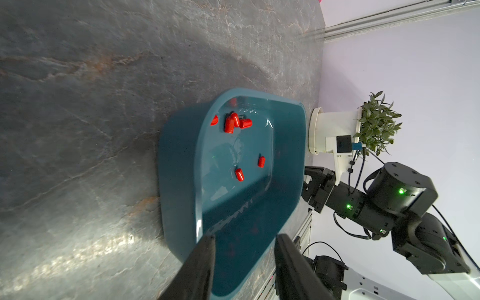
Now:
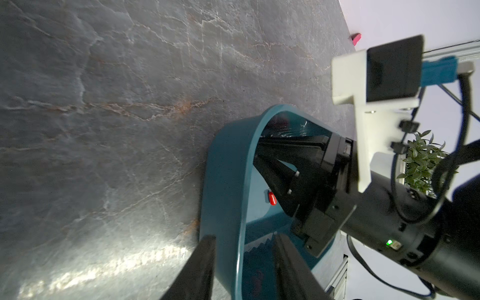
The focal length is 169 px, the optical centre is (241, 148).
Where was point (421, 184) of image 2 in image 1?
[372, 141]
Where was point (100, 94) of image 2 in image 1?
out of view
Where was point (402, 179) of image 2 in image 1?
[357, 138]
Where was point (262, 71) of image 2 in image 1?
[213, 22]
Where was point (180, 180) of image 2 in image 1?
[112, 157]
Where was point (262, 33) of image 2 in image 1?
out of view
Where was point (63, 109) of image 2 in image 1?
out of view
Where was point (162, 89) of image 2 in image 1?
[58, 36]
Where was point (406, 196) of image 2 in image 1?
moved
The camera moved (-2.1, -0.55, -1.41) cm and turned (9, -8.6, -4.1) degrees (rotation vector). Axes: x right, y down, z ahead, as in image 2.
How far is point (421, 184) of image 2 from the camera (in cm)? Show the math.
In image 1: (372, 141)
Lens distortion: small
Without the rotation = (372, 141) rotated by (-9, 8.6, 4.1) degrees = (419, 181)
Disparity in y = 181 − 184 = -3 px, too small to triangulate
Estimated depth ≈ 43.7 cm
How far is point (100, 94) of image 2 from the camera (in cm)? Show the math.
In image 1: out of view, so can't triangulate
Estimated depth ≈ 10.3 cm
